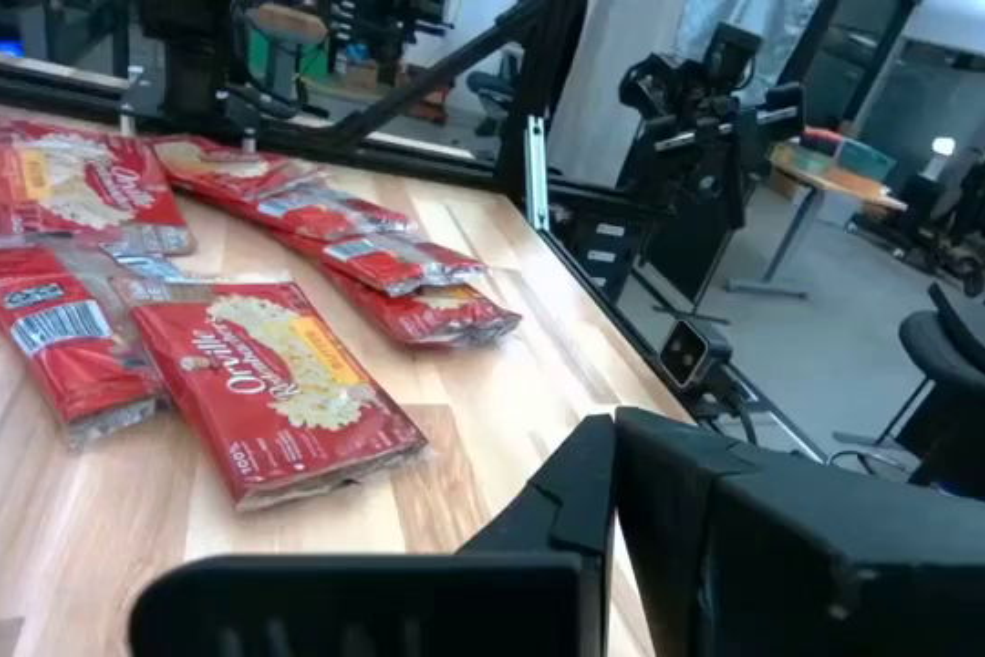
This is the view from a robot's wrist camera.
Question: In order to align with the packet at (37, 281), should the arm translate left or right?
[1] left
[2] right
Answer: 1

Question: what's the forward distance to the packet at (37, 281) from the fingertips along the approach axis
[1] 227 mm
[2] 132 mm
Answer: 1

